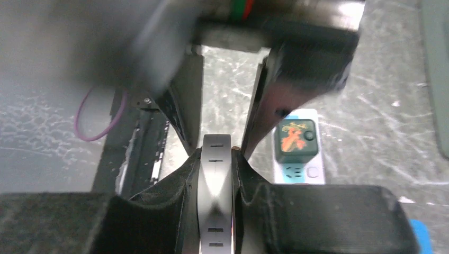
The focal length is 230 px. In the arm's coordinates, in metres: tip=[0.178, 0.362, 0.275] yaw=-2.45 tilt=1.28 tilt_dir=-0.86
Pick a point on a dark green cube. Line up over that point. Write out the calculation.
Dark green cube: pixel (295, 134)
Going straight down, the gripper lands at: (219, 154)
Offset right in the picture ≈ 0.088 m
Offset up in the picture ≈ 0.079 m
Picture right, in the arm's axes = (cos(yaw), sin(yaw)) = (cos(-2.45), sin(-2.45)) = (-0.770, -0.638)
Picture up, in the arm's axes = (-sin(yaw), cos(yaw)) = (0.638, -0.770)
Move = offset right × picture right + offset up × picture up = 0.088 × (-0.770, -0.638) + 0.079 × (0.638, -0.770) = (-0.017, -0.117) m
Target = tip + move = (0.178, 0.362) + (-0.017, -0.117) = (0.161, 0.245) m
Length of the move = √((-0.017)² + (-0.117)²) = 0.118 m
Lined up already (within 0.02 m)? 0.118 ≥ 0.02, so no
